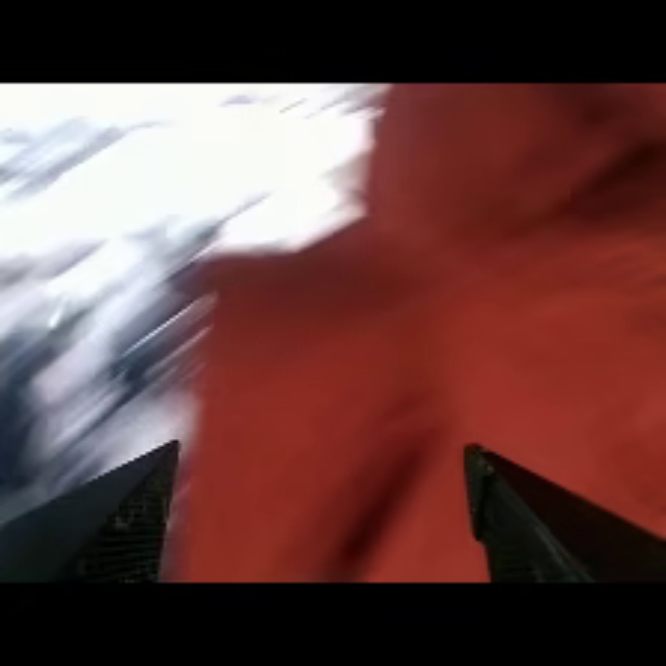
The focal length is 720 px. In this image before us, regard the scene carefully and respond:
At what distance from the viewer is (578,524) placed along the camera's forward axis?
8.8 cm

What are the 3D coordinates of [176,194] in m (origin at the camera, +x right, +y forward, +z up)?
(-0.055, 0.290, 0.061)

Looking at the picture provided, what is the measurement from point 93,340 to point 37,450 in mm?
53

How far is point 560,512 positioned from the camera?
92 millimetres

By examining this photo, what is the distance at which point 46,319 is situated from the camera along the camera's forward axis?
0.933 feet

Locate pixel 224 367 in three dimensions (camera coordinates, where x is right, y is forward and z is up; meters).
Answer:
(-0.039, 0.317, -0.010)

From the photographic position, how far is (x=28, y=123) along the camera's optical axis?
10.39 inches

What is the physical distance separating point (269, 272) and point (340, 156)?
2.34 inches

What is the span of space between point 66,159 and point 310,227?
0.341 feet

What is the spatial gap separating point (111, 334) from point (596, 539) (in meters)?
0.24

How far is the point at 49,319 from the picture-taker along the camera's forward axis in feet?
0.93

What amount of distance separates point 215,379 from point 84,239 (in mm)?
82

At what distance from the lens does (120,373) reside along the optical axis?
0.988 ft

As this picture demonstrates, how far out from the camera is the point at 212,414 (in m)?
0.32

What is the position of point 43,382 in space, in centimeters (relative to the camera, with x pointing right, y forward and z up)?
(-10.9, 29.1, -1.5)

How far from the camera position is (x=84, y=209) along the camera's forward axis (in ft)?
0.91

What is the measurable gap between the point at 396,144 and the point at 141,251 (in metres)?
0.12

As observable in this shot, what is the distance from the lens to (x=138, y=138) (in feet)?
0.92
